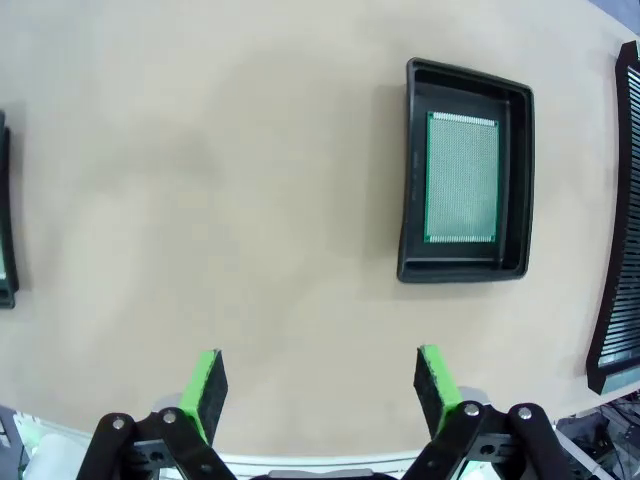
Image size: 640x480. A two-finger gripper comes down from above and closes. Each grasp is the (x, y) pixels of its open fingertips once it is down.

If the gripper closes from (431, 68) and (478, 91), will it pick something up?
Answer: No

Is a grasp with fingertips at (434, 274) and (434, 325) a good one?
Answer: No

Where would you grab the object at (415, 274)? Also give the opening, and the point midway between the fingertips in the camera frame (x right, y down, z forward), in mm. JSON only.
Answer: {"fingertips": [[495, 160], [536, 168]], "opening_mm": 56, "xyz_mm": [196, -80, 317]}

